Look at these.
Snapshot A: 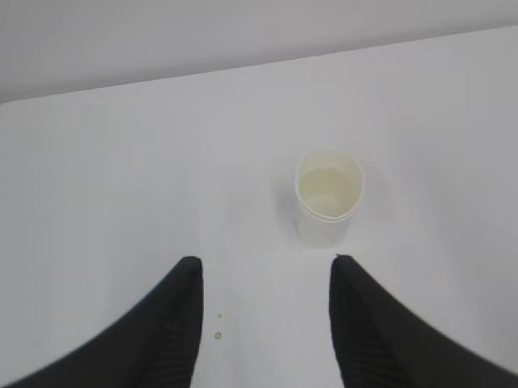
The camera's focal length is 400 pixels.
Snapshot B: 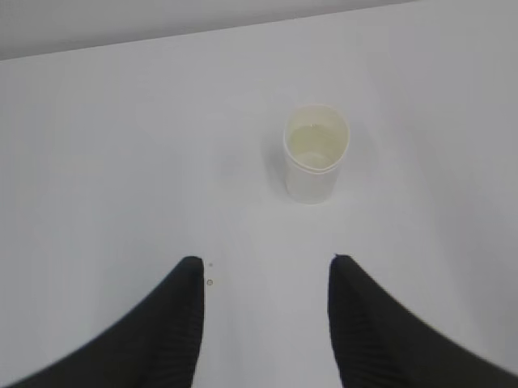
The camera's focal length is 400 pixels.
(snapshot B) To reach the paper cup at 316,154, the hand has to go right.
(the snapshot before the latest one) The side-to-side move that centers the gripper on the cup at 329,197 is 7 cm to the right.
